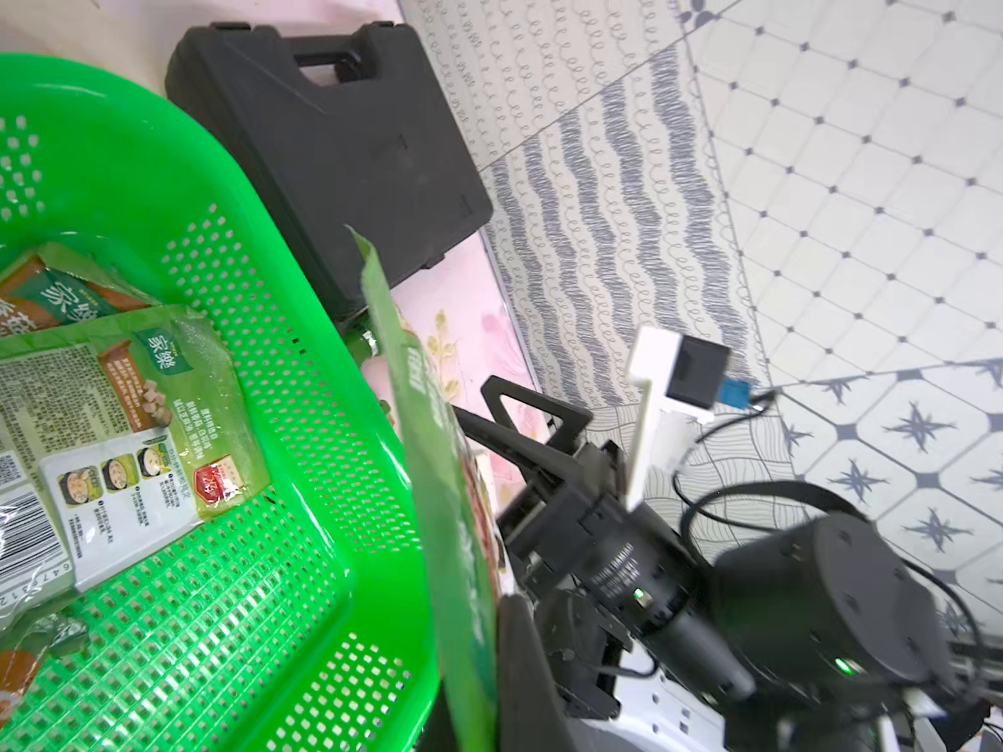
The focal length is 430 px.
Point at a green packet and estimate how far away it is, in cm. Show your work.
Location: (69, 444)
Endpoints: (26, 334), (105, 579)
Apparent span = sqrt((105 - 26)**2 + (579 - 334)**2) = 257 px
Actual span ~ 12.1 cm
Depth = focal length * actual span / apparent span = 430 * 12.1 / 257 = 20.2 cm
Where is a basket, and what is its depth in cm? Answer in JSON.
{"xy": [258, 662], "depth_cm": 29.4}
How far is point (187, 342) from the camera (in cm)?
26.7
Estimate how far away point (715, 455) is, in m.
0.564
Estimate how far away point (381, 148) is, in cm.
36.0
